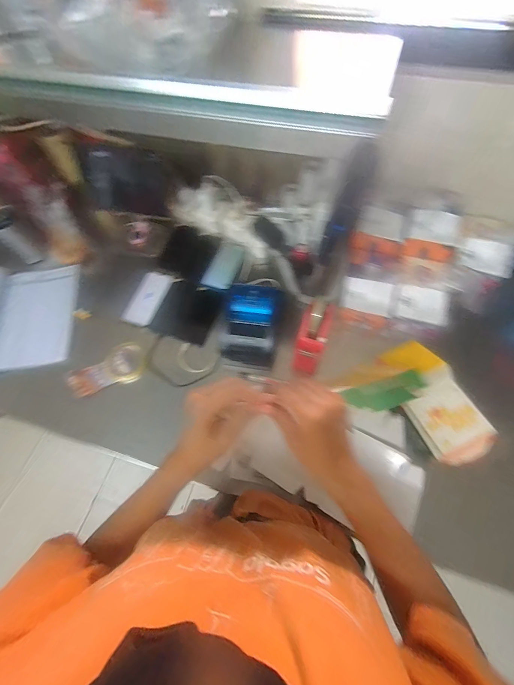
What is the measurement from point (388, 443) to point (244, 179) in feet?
2.863

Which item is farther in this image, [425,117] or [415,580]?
[425,117]

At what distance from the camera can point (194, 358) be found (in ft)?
2.336

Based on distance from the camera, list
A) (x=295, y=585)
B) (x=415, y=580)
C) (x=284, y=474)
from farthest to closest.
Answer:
(x=284, y=474)
(x=415, y=580)
(x=295, y=585)

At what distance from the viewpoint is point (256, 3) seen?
0.509m

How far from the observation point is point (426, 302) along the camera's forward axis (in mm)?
656

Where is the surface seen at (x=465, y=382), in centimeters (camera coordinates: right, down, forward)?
(70.3, 13.3, 98.3)

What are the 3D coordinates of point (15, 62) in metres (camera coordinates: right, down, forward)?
(-0.536, -0.621, 0.648)

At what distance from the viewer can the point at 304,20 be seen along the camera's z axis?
0.554 meters

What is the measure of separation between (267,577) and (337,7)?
0.894 meters

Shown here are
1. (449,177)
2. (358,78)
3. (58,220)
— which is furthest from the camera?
(58,220)

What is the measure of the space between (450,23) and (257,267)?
0.604 metres

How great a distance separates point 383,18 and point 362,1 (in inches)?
1.99

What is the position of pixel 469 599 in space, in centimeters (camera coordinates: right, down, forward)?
(88.1, 106.4, 120.9)

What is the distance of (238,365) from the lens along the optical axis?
27.17 inches

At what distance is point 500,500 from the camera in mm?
987

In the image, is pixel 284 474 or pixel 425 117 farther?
pixel 425 117

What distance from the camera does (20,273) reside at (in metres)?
0.816

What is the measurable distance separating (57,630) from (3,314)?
0.779m

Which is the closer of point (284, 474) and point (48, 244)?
point (284, 474)

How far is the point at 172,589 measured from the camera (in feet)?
0.743

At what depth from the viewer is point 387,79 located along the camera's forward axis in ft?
2.104

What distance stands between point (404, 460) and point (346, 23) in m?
0.845
